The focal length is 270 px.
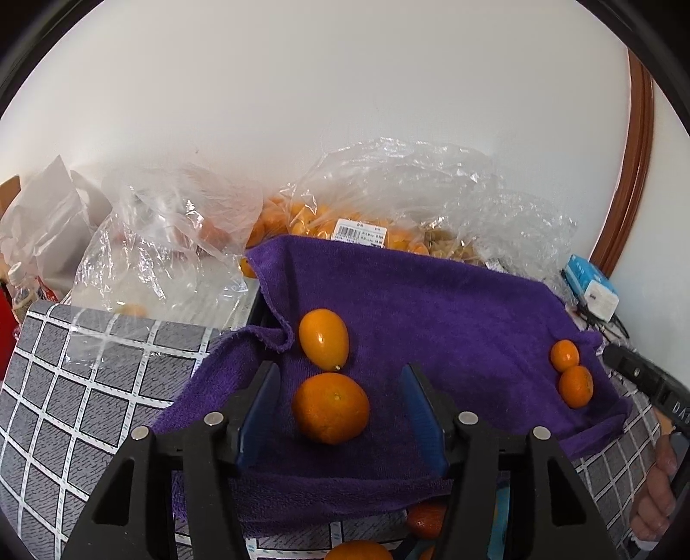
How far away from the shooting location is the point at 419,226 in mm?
325

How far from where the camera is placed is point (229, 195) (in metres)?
0.253

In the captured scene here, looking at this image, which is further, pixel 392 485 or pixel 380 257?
pixel 380 257

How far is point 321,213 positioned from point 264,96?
0.197 metres

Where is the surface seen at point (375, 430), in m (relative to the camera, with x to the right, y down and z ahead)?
(0.020, 0.076, 0.139)

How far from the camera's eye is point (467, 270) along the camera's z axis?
0.258 meters

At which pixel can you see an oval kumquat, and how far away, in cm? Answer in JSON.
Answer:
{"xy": [324, 338], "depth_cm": 16.0}

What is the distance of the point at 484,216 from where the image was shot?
0.322 metres

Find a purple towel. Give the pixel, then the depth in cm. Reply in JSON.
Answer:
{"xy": [431, 310], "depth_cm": 24.0}

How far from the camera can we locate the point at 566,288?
338 mm

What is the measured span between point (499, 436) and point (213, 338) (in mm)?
176

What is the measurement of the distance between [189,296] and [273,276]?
7.0cm

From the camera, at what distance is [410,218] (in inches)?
12.76

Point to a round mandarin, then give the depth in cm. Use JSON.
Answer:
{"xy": [330, 407], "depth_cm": 12.0}

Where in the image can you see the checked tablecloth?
[64,387]

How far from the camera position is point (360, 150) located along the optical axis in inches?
10.89

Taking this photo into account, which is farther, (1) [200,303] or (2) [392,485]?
(1) [200,303]

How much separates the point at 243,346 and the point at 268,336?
0.021 meters

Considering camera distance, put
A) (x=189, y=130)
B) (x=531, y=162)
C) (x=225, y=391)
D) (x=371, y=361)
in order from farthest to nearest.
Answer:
(x=531, y=162), (x=189, y=130), (x=371, y=361), (x=225, y=391)

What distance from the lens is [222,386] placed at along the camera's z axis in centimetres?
11.1

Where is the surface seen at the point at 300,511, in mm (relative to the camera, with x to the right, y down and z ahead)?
(-16, 84, 79)
